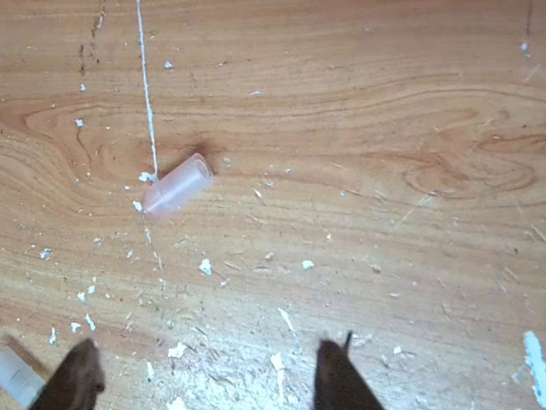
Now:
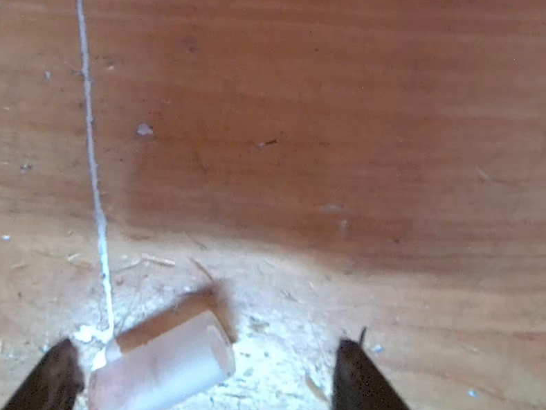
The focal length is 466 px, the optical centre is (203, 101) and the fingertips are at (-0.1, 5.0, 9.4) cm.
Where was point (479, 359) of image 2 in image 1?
[343, 172]
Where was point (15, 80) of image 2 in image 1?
[111, 49]
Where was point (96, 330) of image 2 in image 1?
[148, 174]
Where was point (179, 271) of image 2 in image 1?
[186, 136]
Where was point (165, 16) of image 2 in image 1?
[174, 9]
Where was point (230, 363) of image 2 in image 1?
[213, 184]
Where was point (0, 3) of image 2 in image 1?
[106, 14]
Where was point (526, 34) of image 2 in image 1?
out of view
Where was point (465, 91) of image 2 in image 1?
[314, 23]
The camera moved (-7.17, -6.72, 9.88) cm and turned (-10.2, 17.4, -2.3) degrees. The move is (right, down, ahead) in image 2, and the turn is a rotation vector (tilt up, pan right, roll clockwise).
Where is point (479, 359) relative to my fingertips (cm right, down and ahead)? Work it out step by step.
Match in image 1: (343, 172)
Lens distortion: small
Corrected for the turn = (343, 172) rotated by (10.2, -17.4, 2.3) degrees = (195, 89)
Disparity in x = 195 - 479 = -284 px
Pixels from centre = 195 - 203 = -8 px
Depth = (focal length · move right - pixels from centre · move ahead) / disparity = (466 · (-7.17) - (-8) · 9.88) / (-284) = (-3341.22 - (-79.04)) / (-284) = -3262.18 / (-284) = 11.5 cm
Right of the camera ≈ 6.8 cm
Down from the camera ≈ 6.0 cm
From the fingertips = (right, down, depth) - fingertips = (6.8, 6.0, 11.5) - (-0.1, 5.0, 9.4) = (6.9, 1.0, 2.1) cm
If I closed now, would that point be between the fingertips? no
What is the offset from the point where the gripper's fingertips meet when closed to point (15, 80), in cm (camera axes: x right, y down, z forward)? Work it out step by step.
Match in image 1: (111, 49)
Lens distortion: small
Corrected for the turn = (111, 49) rotated by (10.2, -17.4, 2.3) degrees = (-54, -57)
Disparity in y = -57 - 80 = -137 px
Pixels from centre = -57 - 101 = -158 px
Depth = (focal length · move down - pixels from centre · move ahead) / disparity = (466 · (-6.72) - (-158) · 9.88) / (-137) = (-3131.52 - (-1561.04)) / (-137) = -1570.48 / (-137) = 11.5 cm
Right of the camera = (x - centre x) · depth / focal length = (15 - 203) · 11.5 / 466 = -4.6 cm
Down from the camera = (y - centre y) · depth / focal length = (80 - 101) · 11.5 / 466 = -0.5 cm
From the fingertips = (right, down, depth) - fingertips = (-4.6, -0.5, 11.5) - (-0.1, 5.0, 9.4) = (-4.5, -5.5, 2.1) cm
If I closed now, would that point be between the fingertips? no
